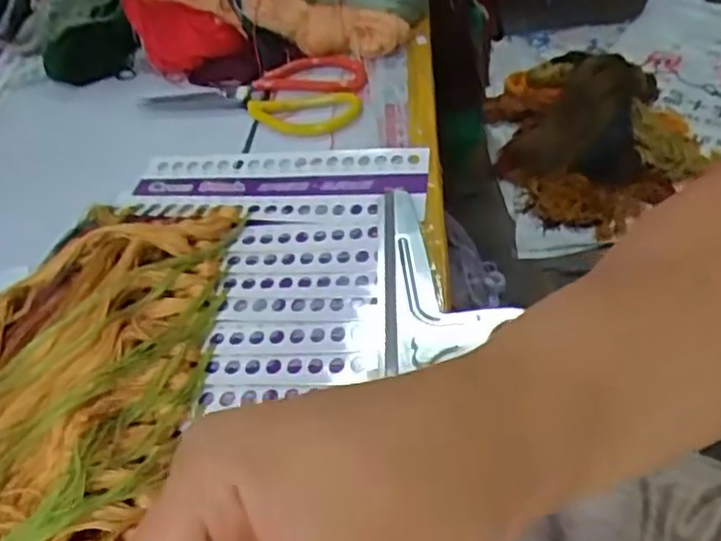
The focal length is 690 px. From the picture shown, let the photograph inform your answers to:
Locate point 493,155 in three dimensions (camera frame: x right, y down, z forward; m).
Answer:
(0.266, -0.230, 1.369)

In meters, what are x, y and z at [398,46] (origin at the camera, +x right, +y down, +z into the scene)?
(0.037, -0.218, 0.669)

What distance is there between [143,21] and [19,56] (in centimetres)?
15.6

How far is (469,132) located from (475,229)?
0.18 metres

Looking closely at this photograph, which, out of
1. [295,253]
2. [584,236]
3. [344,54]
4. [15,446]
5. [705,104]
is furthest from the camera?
[705,104]

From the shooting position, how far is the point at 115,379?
0.42 meters

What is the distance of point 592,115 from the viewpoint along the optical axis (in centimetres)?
131.8

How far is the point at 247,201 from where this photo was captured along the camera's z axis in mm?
545

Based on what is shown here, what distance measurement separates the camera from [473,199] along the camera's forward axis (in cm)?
136.7

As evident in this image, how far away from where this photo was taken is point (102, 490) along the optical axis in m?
0.37

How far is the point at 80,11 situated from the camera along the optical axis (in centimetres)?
70.5

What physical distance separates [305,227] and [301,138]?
4.52 inches

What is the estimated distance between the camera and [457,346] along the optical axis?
1.430ft

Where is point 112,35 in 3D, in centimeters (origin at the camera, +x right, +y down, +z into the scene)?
(-25.3, -24.0, 70.8)

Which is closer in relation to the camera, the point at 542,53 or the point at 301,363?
the point at 301,363

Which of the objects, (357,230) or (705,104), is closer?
(357,230)

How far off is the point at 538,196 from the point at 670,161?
27.5 cm

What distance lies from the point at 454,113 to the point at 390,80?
564mm

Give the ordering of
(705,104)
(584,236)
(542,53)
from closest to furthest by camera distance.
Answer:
(584,236)
(705,104)
(542,53)

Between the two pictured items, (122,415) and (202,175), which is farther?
(202,175)

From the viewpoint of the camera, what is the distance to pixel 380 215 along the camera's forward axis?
51.7 centimetres

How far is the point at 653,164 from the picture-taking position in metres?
1.33

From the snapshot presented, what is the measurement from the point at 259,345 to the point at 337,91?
283 millimetres
